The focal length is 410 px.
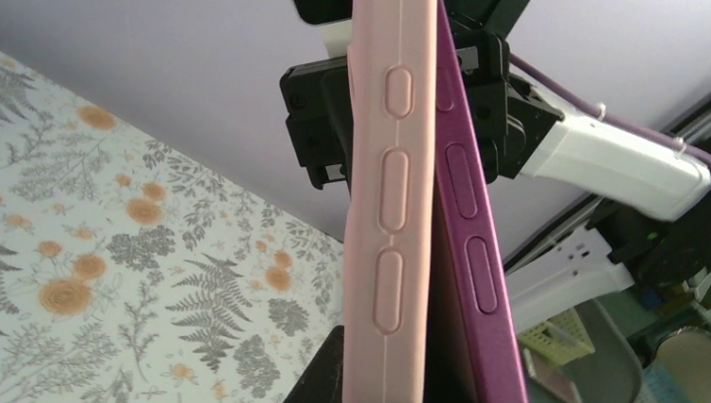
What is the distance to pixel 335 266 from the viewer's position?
0.683 m

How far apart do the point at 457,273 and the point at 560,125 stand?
0.790 feet

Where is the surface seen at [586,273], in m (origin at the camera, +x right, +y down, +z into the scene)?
(0.237, 0.074, 0.409)

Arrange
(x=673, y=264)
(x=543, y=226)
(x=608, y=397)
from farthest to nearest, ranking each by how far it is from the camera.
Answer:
1. (x=608, y=397)
2. (x=543, y=226)
3. (x=673, y=264)

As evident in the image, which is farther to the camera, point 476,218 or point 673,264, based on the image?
point 673,264

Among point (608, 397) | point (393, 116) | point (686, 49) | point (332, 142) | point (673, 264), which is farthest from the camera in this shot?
point (608, 397)

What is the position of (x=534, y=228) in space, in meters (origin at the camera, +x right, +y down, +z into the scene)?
(0.358, 0.055, 0.802)

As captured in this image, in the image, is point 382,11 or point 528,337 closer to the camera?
point 382,11

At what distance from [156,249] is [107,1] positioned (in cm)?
36.1

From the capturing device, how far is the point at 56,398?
0.344 m

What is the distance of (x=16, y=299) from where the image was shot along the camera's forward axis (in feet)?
1.230

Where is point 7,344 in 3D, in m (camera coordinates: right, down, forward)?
(-0.291, 0.119, 0.349)

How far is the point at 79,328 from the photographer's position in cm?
38.8

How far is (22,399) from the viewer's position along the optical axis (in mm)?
330

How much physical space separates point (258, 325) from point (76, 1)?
1.678 ft

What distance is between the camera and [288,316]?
21.63 inches

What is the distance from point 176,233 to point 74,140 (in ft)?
0.585

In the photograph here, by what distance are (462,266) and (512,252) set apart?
2.711 feet

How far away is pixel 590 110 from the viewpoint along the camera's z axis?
12.15 inches

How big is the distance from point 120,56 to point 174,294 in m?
0.381

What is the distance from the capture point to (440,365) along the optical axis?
70mm

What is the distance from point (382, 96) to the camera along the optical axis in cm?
6.2

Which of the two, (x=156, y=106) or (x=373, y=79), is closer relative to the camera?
(x=373, y=79)
